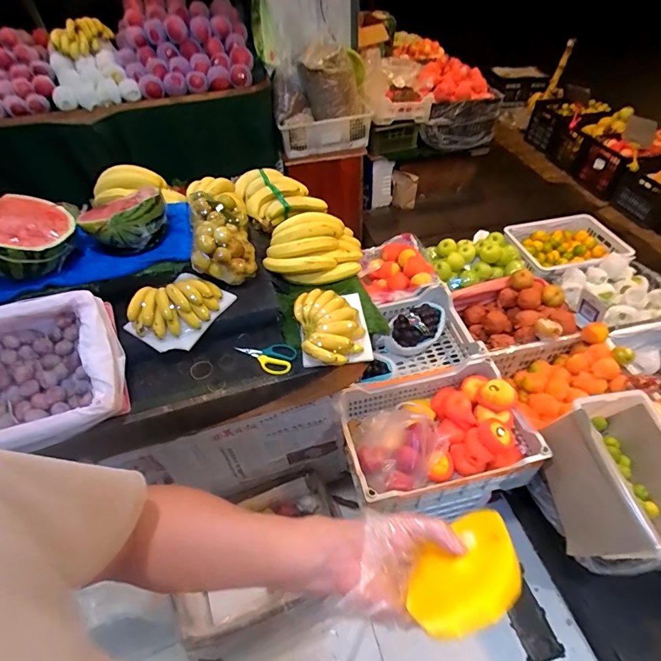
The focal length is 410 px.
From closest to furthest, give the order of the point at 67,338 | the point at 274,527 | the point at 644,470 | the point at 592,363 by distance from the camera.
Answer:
the point at 274,527, the point at 67,338, the point at 644,470, the point at 592,363

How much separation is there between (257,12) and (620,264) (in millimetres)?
2066

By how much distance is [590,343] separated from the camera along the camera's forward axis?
5.007 feet

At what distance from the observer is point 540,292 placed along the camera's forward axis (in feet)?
5.492

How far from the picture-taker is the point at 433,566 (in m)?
0.364

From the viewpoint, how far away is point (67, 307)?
0.770 meters

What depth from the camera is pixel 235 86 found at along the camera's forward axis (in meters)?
1.843

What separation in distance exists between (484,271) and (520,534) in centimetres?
105.2

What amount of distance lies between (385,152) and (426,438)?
6.147ft

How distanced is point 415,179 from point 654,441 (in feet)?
6.344

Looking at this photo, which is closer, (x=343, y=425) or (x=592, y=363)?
(x=343, y=425)

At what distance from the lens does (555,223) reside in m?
2.149

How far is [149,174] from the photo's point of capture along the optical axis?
1.118m

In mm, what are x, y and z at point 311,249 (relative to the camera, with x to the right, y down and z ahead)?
(-48, -201, 1010)

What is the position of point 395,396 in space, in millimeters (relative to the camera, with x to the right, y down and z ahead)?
(213, 217, 1342)

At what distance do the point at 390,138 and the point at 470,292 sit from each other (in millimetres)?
1156

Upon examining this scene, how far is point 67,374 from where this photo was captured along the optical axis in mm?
784

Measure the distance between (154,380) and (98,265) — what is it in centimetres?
28.4

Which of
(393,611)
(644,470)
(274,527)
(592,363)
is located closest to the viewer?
(393,611)

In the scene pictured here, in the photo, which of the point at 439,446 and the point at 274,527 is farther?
the point at 439,446

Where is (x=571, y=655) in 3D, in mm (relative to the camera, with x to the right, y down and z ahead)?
(696, 938, 1174)

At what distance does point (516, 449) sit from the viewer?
112.8 cm

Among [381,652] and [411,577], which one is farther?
[381,652]
